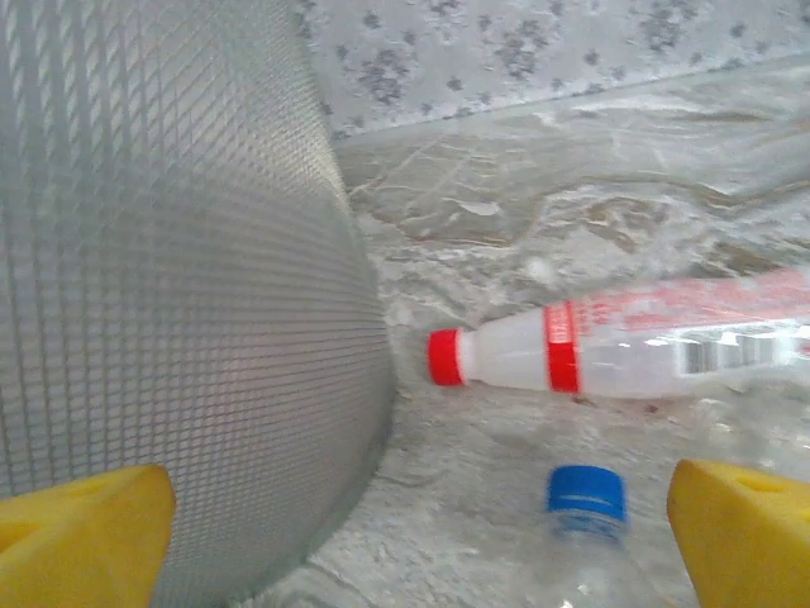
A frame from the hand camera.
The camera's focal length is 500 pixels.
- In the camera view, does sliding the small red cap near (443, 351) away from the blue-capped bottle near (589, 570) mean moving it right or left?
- left
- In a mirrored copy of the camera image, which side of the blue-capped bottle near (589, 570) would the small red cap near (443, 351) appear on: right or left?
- right
